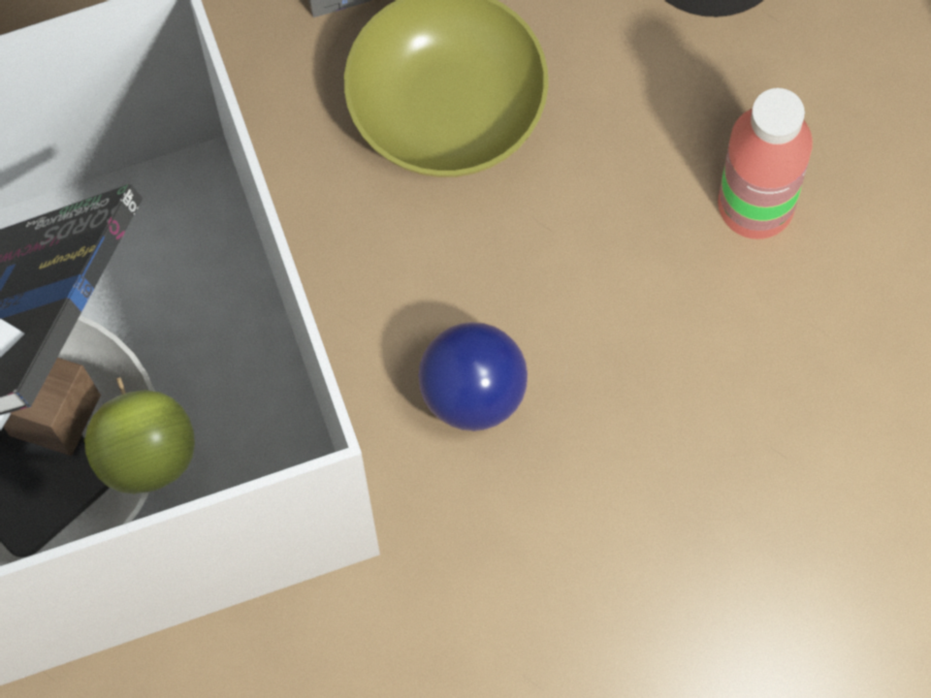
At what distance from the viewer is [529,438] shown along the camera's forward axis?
5.424 ft

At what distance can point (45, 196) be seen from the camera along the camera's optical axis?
170.6 cm

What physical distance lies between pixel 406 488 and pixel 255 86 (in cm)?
28.8

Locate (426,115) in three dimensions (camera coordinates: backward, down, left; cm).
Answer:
(-171.9, -15.0, 2.5)

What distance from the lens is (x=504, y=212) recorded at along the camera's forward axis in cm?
170.1

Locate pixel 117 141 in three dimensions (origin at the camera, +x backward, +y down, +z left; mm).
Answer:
(-1671, -130, 217)

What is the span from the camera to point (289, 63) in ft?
5.698

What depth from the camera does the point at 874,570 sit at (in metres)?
1.624

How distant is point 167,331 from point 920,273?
0.475 meters

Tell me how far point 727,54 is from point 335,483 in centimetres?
45.2

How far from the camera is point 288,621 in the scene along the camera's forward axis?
161.9cm

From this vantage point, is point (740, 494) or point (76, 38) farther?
point (740, 494)

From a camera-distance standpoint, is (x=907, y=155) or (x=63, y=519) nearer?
(x=63, y=519)

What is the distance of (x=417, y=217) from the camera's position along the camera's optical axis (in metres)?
1.701

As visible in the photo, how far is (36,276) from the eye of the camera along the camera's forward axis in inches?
60.43

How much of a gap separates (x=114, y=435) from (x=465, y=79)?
35.7cm

